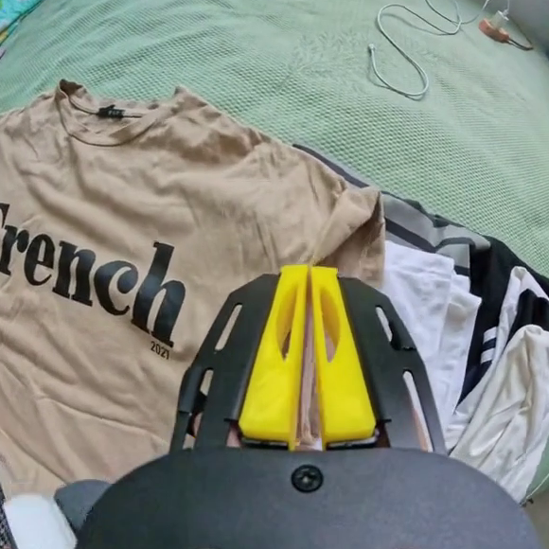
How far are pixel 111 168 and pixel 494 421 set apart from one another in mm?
498

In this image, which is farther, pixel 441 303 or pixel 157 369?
pixel 157 369

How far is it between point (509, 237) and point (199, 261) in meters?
0.436

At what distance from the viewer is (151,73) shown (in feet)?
0.938

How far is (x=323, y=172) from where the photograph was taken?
22.9 cm

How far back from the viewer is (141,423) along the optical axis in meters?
0.248

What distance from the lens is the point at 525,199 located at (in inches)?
12.40

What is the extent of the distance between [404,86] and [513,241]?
303 mm

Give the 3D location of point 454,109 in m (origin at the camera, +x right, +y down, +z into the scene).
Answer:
(0.295, -0.287, 0.327)

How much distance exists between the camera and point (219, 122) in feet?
0.859

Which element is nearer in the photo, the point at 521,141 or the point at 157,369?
the point at 157,369

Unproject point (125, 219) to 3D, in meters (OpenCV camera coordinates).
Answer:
(-0.164, -0.059, 0.264)

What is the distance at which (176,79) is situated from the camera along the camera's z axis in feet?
0.946

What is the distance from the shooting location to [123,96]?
0.912 feet

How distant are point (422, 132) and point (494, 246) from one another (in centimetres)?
19.5

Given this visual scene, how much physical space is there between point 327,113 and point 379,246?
207mm

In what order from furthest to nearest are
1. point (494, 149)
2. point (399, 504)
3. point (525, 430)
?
point (494, 149) > point (525, 430) > point (399, 504)

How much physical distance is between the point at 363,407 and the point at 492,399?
252 mm

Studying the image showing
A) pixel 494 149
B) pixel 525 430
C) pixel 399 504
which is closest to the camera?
pixel 399 504

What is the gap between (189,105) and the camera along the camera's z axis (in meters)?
0.264

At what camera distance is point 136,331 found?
0.256 m

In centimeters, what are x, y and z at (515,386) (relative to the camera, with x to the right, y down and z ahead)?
(23.6, 11.4, 17.6)
